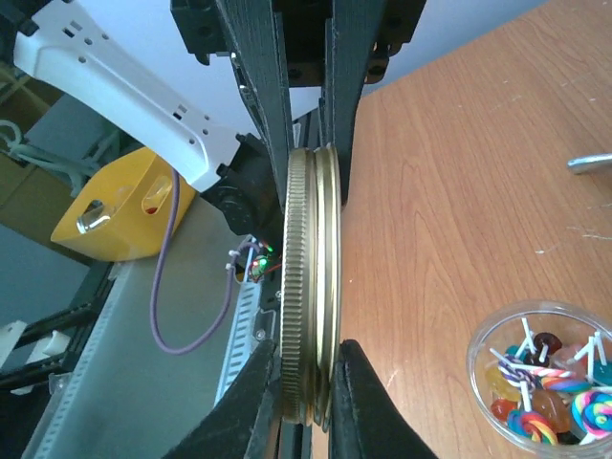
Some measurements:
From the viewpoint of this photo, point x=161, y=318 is 57.4 centimeters away.
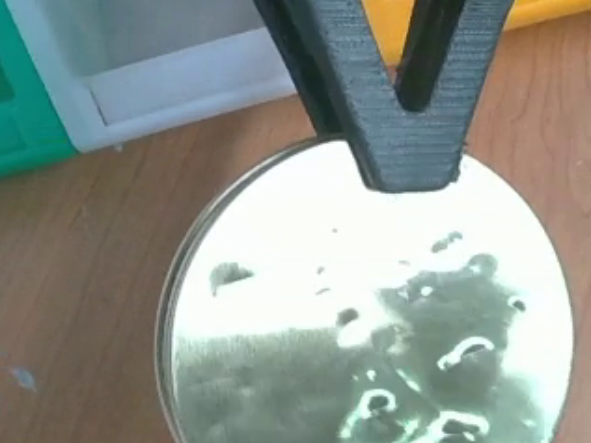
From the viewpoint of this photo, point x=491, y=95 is 30.2 centimeters away.
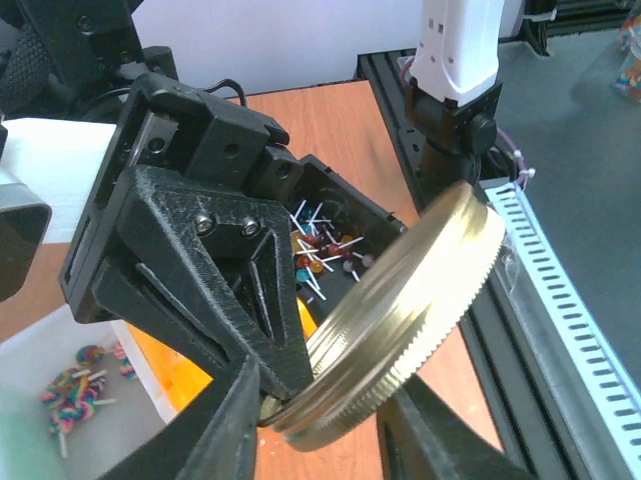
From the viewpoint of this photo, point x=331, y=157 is 53.8 centimeters away.
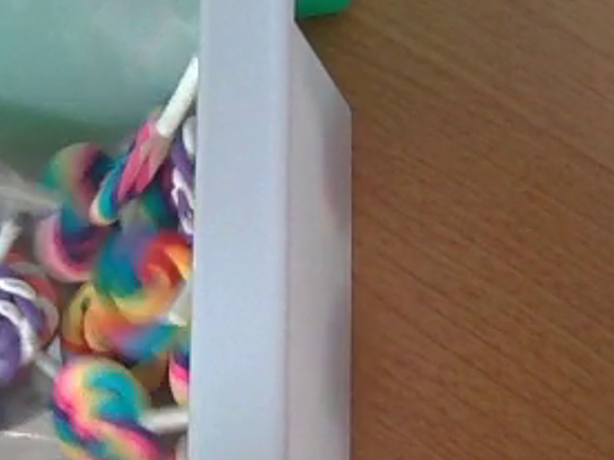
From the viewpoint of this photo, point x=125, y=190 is 15.0 centimeters away.
